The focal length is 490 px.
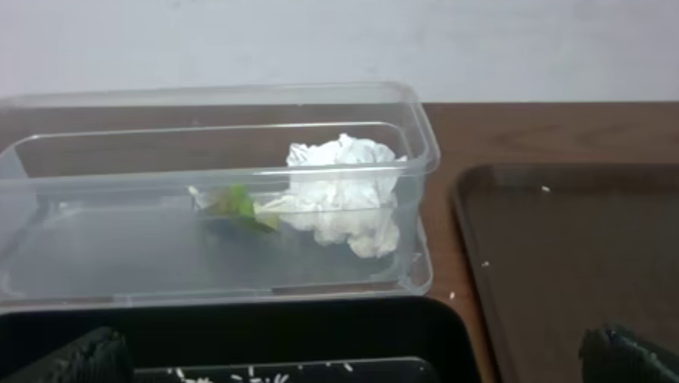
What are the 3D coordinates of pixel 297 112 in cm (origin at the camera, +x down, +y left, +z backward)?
(-6.3, 3.3, -39.2)

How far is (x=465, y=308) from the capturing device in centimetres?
32.3

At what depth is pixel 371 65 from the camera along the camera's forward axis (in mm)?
586

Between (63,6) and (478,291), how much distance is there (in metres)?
0.543

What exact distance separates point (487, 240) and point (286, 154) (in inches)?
6.93

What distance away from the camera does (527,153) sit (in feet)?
1.623

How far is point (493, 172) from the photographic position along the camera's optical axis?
44.5cm

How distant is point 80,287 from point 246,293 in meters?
0.110

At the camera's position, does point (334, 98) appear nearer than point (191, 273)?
No

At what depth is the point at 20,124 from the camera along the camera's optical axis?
38.4cm

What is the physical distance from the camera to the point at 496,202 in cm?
42.1

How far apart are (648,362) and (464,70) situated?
1.805 ft

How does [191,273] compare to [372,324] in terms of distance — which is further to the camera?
[191,273]

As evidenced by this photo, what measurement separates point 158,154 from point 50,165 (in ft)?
0.280

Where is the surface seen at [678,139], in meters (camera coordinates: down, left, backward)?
(-0.056, -0.366, -0.512)

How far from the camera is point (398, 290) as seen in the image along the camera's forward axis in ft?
1.059

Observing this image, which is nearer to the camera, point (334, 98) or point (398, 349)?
point (398, 349)

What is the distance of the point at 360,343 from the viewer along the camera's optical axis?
0.286 m

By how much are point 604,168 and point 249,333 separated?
1.167ft

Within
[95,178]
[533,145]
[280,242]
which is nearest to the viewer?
[95,178]

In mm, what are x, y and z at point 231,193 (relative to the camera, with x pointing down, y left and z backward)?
(1, 63, -288)

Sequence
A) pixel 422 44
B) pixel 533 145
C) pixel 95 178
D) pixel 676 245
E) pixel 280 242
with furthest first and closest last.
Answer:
pixel 422 44
pixel 533 145
pixel 676 245
pixel 280 242
pixel 95 178

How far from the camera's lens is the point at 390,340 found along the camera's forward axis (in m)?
0.285
